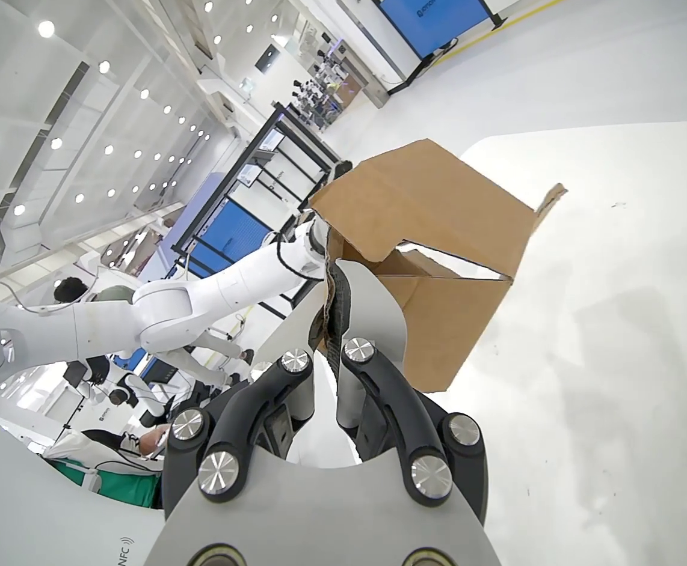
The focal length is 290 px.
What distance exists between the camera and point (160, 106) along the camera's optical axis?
15.826 ft

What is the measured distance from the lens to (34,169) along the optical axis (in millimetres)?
3411

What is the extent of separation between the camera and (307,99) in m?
5.050

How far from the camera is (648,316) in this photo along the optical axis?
25.0 cm

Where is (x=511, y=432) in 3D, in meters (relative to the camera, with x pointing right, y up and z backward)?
(0.167, -0.152, -0.287)

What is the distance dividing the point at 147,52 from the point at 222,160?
6.527 ft

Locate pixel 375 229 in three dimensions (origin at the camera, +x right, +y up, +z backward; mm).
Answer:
(14, 25, -141)

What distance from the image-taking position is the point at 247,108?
5.257 meters

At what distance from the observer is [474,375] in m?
0.353

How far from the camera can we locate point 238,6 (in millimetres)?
4615

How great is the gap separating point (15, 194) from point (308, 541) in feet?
17.823

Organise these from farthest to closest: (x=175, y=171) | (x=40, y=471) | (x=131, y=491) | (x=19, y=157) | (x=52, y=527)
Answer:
(x=175, y=171)
(x=19, y=157)
(x=131, y=491)
(x=40, y=471)
(x=52, y=527)

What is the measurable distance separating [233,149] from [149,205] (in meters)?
1.961

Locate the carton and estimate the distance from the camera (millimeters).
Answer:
(444, 219), 148 millimeters

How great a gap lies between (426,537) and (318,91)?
5967 millimetres

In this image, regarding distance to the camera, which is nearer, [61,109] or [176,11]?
[61,109]

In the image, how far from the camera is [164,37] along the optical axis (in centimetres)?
403.6

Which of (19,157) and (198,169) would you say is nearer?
(19,157)
